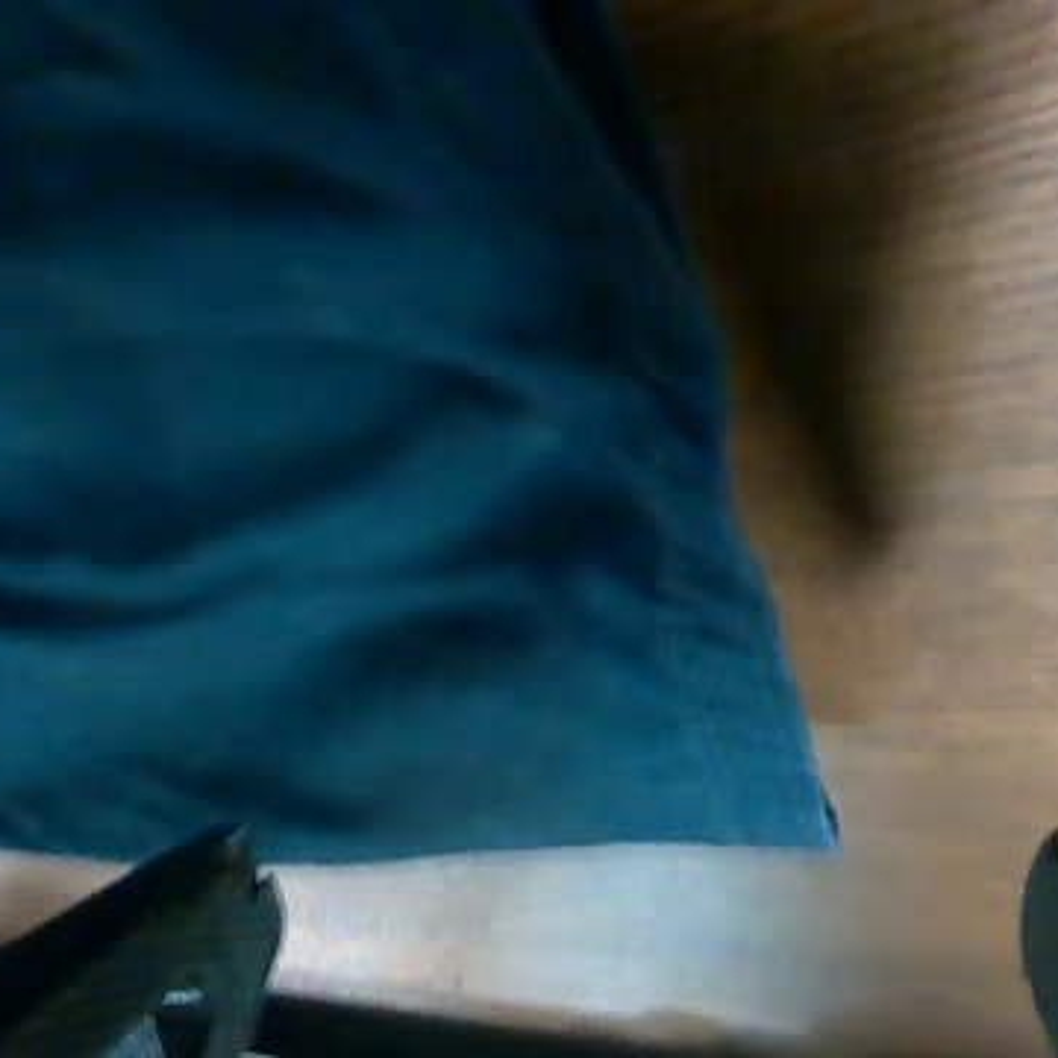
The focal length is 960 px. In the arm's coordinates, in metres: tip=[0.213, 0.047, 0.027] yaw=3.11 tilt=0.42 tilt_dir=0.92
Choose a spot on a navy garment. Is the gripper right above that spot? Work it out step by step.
Navy garment: pixel (227, 530)
Going straight down, the gripper lands at: (727, 586)
Offset right in the picture ≈ -0.069 m
Offset up in the picture ≈ 0.000 m
Picture right, in the arm's axes = (cos(yaw), sin(yaw)) = (cos(3.11), sin(3.11)) = (-1.000, 0.032)
Picture up, in the arm's axes = (-sin(yaw), cos(yaw)) = (-0.032, -1.000)
Move = offset right × picture right + offset up × picture up = -0.069 × (-1.000, 0.032) + 0.000 × (-0.032, -1.000) = (0.069, -0.002) m
Goal = tip + move = (0.213, 0.047) + (0.069, -0.002) = (0.282, 0.045) m
Distance to move = √(0.069² + (-0.002)²) = 0.069 m
Lined up (within 0.02 m)? 0.069 ≥ 0.02, so no
